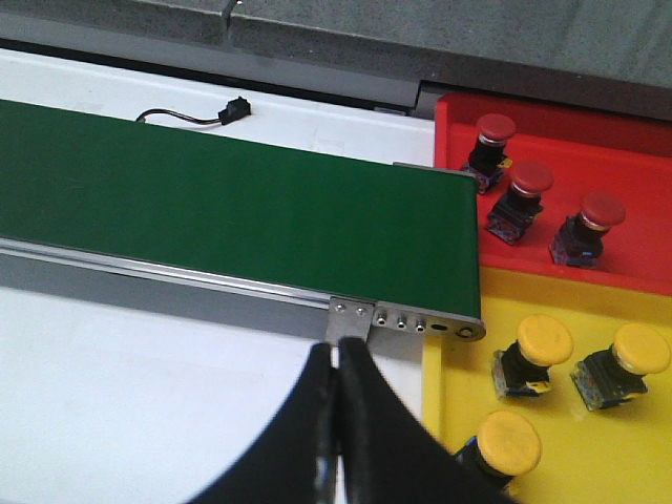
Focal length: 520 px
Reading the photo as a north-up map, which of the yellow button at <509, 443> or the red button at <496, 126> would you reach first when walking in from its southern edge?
the yellow button
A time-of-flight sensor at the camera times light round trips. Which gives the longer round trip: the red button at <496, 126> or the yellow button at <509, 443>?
the red button
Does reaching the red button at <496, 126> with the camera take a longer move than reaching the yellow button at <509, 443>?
yes
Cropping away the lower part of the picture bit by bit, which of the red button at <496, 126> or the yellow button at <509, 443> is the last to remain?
the red button
